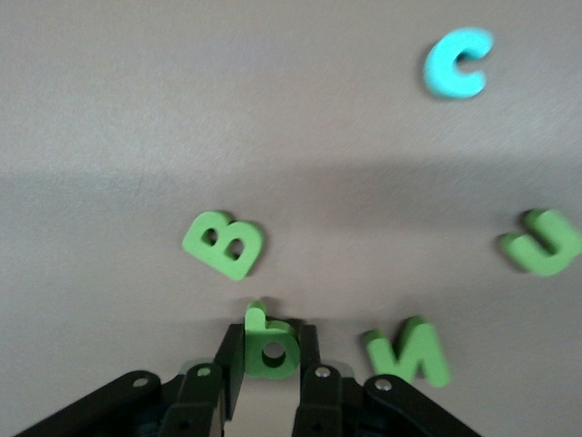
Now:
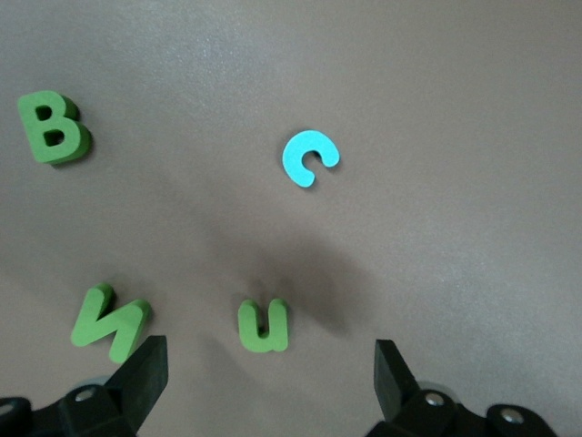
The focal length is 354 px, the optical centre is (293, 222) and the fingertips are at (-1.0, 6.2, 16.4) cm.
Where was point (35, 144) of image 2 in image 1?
[224, 267]
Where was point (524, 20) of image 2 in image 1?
out of view
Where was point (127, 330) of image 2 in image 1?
[431, 350]
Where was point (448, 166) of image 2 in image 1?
out of view
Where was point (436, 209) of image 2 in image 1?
out of view
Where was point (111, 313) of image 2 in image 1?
[404, 349]
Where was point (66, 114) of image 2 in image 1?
[227, 222]
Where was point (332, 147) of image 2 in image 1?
[477, 34]
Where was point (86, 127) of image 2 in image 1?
[251, 219]
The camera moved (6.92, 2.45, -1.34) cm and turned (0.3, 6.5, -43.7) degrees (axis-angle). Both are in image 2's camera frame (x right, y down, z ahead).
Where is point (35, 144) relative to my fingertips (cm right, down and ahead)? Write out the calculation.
In image 1: (224, 267)
Lens distortion: small
Without the rotation = (224, 267) rotated by (-0.3, -6.5, 43.7) degrees = (172, 193)
Disparity in x = 172 − 35 = 137 px
Pixels from centre = 172 − 293 = -121 px
Depth = (focal length × move right − pixels from centre × move ahead) / disparity = (354 × 6.92 − (-121) × (-1.34)) / 137 = (2449.68 − 162.14) / 137 = 2287.54 / 137 = 16.7 cm
Right of the camera ≈ -12.4 cm
Down from the camera ≈ -3.7 cm
Offset = (right, down, depth) − fingertips = (-12.4, -3.7, 16.7) − (-1.0, 6.2, 16.4) = (-11.4, -9.9, 0.3) cm
Between the fingers? no
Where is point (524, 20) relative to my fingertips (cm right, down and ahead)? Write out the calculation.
In image 1: out of view, so can't triangulate
Depth ≈ 15.8 cm
Right of the camera = (x − centre x) × depth / focal length = (524 − 293) × 15.8 / 354 = 10.3 cm
Down from the camera = (y − centre y) × depth / focal length = (20 − 222) × 15.8 / 354 = -9.0 cm
Offset = (right, down, depth) − fingertips = (10.3, -9.0, 15.8) − (-1.0, 6.2, 16.4) = (11.3, -15.2, -0.6) cm
Between the fingers? no
